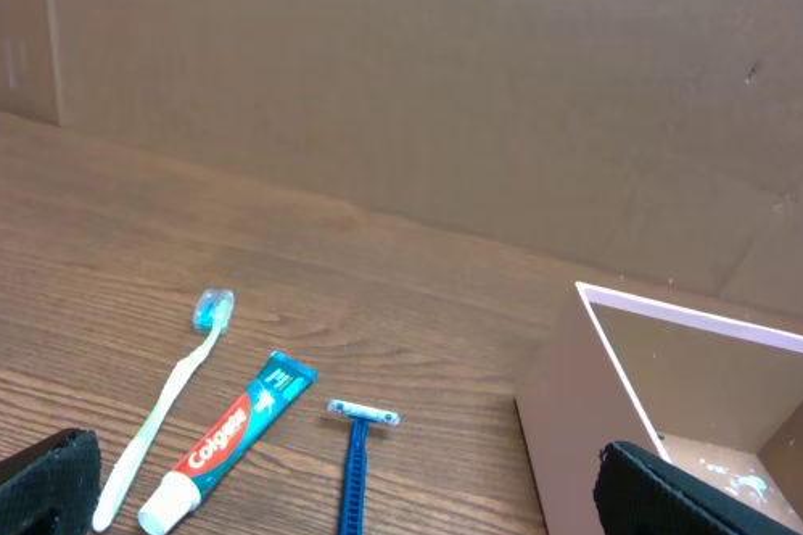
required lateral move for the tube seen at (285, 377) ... Left
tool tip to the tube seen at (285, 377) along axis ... 0.203 metres
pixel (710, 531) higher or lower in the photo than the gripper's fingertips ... Lower
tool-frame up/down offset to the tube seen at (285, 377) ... Down by 0.135 metres
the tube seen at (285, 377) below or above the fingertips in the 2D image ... Above
